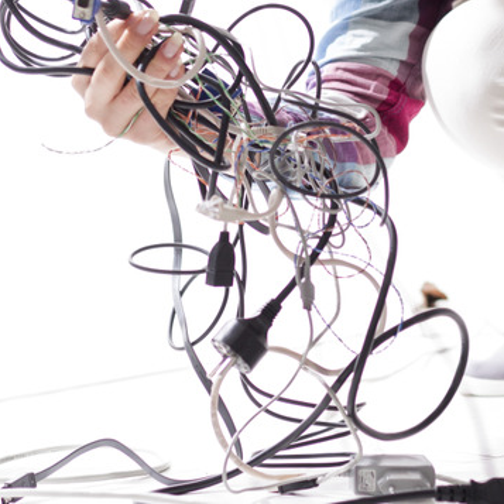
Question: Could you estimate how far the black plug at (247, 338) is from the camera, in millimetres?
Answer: ~1276 millimetres

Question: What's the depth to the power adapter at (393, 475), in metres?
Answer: ~1.289 metres

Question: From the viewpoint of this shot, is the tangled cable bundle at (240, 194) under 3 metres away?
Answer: yes

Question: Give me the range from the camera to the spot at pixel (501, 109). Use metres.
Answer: ~1.669 metres

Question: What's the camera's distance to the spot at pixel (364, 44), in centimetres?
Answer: ~163.8 centimetres

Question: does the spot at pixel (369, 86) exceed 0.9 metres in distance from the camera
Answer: yes

